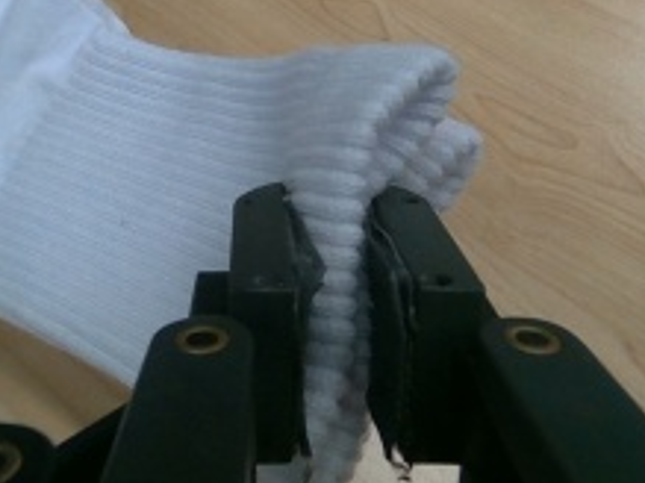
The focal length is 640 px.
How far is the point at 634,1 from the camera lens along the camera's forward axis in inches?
9.70

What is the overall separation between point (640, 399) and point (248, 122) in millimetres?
133

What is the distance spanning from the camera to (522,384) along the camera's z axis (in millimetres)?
65

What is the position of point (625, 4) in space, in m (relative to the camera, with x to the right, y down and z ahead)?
(0.114, -0.090, 0.245)

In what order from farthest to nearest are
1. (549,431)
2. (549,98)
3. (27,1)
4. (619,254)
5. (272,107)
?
(549,98)
(619,254)
(27,1)
(272,107)
(549,431)

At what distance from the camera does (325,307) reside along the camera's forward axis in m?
0.090

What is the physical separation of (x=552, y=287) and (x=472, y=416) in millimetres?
131

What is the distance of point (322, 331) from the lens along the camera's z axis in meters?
0.090

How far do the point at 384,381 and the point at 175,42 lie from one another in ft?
0.584

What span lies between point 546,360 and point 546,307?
13.2cm

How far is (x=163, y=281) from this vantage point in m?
0.133

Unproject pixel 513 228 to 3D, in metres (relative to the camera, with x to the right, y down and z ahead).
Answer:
(0.059, -0.004, 0.204)

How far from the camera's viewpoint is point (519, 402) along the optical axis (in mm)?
63

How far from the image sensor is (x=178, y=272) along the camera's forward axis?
0.434 ft

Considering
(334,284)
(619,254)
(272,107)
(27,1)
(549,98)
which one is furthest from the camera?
(549,98)

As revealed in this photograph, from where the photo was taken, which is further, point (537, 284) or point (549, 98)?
point (549, 98)

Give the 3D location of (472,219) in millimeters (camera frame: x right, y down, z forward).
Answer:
(46, -7, 204)

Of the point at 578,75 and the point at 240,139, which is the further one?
the point at 578,75

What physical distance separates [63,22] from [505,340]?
0.530ft

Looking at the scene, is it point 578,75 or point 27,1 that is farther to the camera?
point 578,75

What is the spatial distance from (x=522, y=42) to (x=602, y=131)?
0.142 feet

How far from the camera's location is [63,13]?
0.179m

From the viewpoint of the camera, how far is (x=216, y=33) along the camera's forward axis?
0.227m
